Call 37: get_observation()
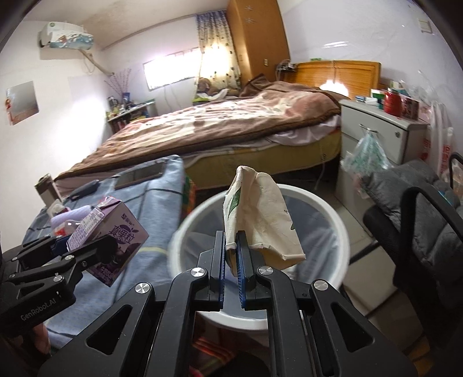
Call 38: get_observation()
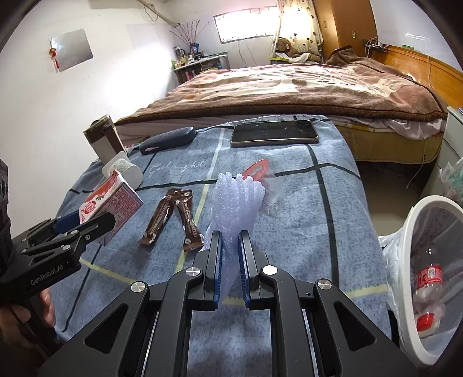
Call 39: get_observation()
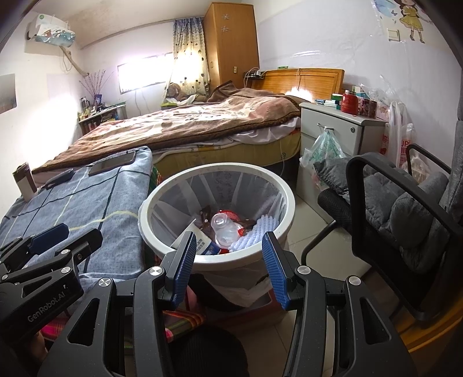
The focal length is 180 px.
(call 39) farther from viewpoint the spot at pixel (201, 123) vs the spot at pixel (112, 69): the spot at pixel (112, 69)
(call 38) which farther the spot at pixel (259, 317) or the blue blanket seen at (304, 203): the blue blanket seen at (304, 203)
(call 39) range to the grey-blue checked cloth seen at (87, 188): 0.350 m
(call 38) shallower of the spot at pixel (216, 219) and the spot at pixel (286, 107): the spot at pixel (216, 219)
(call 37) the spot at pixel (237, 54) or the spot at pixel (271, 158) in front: the spot at pixel (271, 158)
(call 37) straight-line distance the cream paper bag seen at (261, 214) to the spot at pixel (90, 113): 2.673 m
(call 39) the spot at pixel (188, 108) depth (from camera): 1.784 m
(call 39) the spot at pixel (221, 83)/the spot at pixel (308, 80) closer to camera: the spot at pixel (308, 80)
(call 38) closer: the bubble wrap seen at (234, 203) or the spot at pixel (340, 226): the bubble wrap seen at (234, 203)
